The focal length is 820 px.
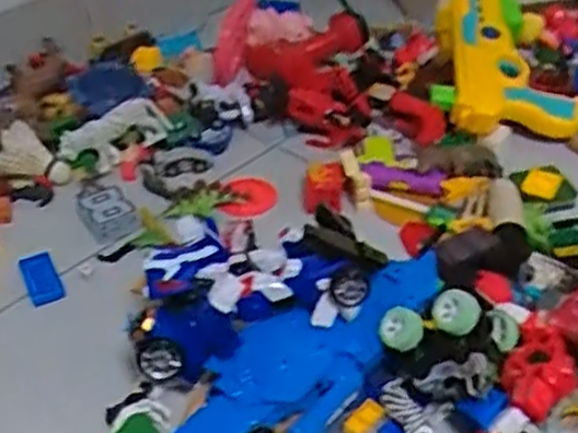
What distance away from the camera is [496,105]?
38.36 inches

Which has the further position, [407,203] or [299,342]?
[407,203]

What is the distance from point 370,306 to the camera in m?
0.653

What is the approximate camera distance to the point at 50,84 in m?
1.125

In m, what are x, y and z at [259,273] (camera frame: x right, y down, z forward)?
(-0.023, 0.046, 0.661)

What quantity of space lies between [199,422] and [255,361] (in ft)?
0.202

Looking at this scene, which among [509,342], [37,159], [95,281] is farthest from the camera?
[37,159]

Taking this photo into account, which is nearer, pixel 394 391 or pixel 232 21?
pixel 394 391

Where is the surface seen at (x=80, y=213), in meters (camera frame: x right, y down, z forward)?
(-0.227, -0.003, 0.900)

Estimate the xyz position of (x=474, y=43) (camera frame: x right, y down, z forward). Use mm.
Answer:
(230, -215, 1019)

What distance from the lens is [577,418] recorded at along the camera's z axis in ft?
2.064

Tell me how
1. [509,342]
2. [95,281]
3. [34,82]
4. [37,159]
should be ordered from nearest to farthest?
[509,342]
[95,281]
[37,159]
[34,82]

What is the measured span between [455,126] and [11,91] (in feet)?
1.962

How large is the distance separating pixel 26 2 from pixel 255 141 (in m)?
0.414

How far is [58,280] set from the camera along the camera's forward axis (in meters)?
0.817

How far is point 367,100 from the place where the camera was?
1024 millimetres

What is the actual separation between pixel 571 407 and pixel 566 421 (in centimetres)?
1.2

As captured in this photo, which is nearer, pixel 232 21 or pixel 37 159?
pixel 37 159

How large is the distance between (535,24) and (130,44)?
0.605 metres

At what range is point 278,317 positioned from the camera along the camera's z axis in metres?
0.654

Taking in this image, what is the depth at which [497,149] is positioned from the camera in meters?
0.951

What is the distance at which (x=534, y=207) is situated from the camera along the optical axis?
2.783 feet

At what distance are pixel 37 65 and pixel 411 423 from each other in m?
0.767
